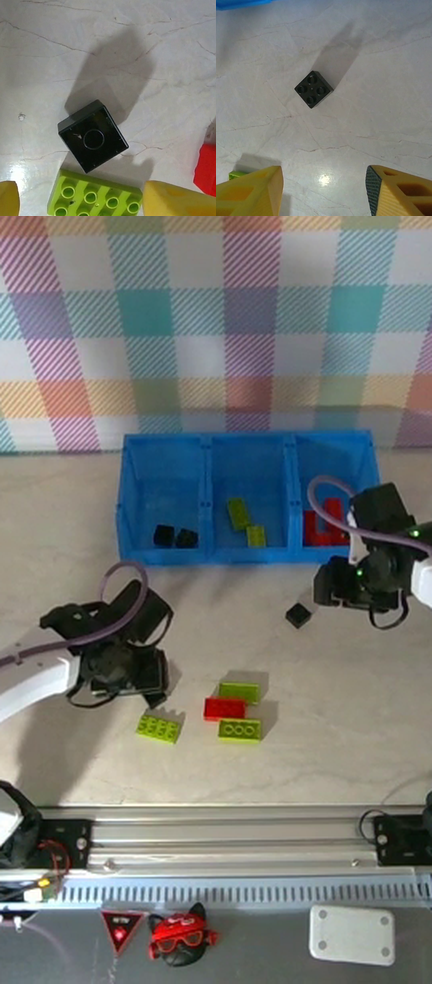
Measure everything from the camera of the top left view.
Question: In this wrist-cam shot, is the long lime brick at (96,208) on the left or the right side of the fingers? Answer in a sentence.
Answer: The long lime brick at (96,208) is positioned to the gripper's right.

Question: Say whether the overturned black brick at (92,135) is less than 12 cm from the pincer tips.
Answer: yep

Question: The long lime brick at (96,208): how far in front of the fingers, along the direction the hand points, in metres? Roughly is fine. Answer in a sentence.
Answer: In the pointing direction, the distance still to close between the jaws and the long lime brick at (96,208) is 0.05 m.

